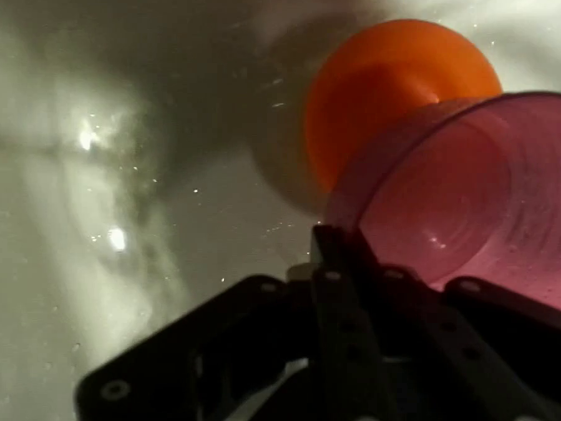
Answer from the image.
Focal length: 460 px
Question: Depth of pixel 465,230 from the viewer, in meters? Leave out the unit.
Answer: 0.202

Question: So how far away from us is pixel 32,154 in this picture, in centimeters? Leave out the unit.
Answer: 27.8

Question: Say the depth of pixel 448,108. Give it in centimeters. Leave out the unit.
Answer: 15.4

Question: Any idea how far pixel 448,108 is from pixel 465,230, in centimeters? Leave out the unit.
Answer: 6.8

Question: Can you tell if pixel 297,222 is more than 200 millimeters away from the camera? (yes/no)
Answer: yes

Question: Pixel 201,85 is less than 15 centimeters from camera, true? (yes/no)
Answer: no

